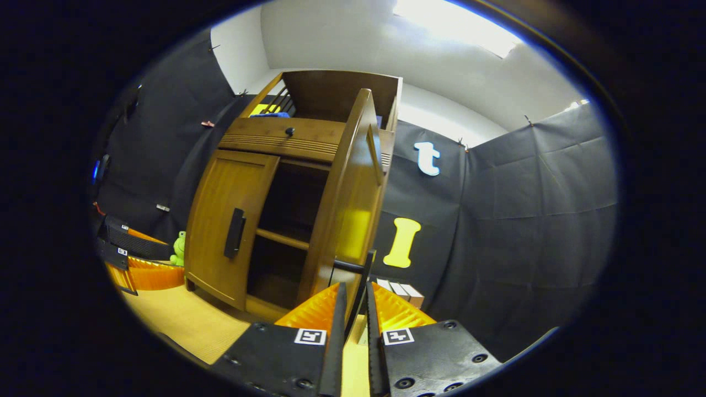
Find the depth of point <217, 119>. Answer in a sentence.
Point <217, 119> lies at roughly 0.881 metres from the camera.
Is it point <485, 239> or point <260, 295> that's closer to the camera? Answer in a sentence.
Between point <485, 239> and point <260, 295>, the one more in the foreground is point <260, 295>.
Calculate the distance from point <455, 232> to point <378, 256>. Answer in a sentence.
The estimated distance from point <378, 256> to point <455, 232> is 0.581 metres.
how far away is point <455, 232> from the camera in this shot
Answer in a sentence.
Relative to the camera, point <455, 232> sits at a depth of 1.094 metres.
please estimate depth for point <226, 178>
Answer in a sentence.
Point <226, 178> lies at roughly 0.425 metres from the camera.
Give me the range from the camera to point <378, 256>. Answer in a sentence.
Relative to the camera, point <378, 256> sits at a depth of 1.056 metres.
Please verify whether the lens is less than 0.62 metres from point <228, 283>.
yes
